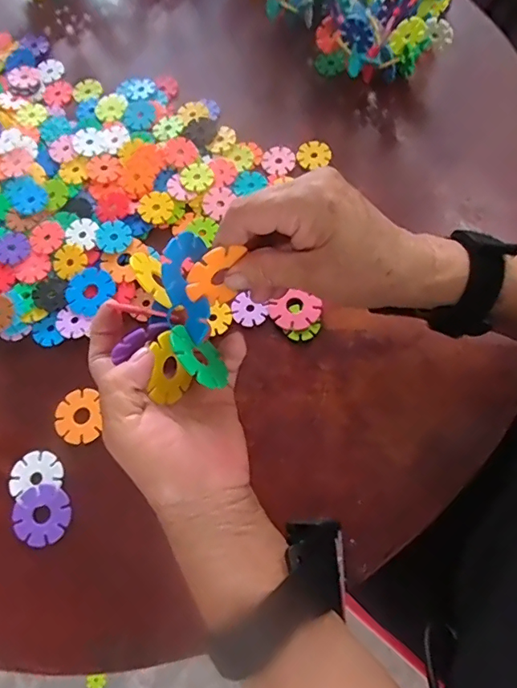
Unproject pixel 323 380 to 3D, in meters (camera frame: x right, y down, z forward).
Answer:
(0.052, 0.029, 0.384)

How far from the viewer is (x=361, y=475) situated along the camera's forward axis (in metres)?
0.36

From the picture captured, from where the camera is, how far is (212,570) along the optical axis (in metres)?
0.25

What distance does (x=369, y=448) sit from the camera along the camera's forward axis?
36.1 centimetres

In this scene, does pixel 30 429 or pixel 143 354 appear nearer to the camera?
pixel 143 354

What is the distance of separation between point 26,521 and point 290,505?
197 mm

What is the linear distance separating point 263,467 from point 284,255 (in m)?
0.17

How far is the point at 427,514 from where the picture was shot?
0.34m

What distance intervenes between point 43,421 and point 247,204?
0.26 m

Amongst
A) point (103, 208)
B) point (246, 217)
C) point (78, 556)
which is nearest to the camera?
point (246, 217)

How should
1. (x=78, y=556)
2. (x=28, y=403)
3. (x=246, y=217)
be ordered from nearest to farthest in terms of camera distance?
(x=246, y=217) < (x=78, y=556) < (x=28, y=403)

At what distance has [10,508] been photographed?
36.8 centimetres

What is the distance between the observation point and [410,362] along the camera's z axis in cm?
38.0

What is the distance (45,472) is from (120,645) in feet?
0.44

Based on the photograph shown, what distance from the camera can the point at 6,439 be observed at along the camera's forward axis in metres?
0.39

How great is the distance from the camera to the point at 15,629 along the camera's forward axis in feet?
1.11

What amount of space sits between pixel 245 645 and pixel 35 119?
49.8cm

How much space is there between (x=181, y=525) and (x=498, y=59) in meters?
0.52

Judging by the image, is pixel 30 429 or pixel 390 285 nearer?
pixel 390 285

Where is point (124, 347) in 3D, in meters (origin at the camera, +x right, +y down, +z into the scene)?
(-0.079, 0.002, 0.286)

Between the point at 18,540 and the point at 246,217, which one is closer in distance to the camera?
the point at 246,217

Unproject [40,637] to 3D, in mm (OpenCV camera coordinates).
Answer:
(-151, 203, 337)

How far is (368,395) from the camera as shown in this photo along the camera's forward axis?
0.37 metres
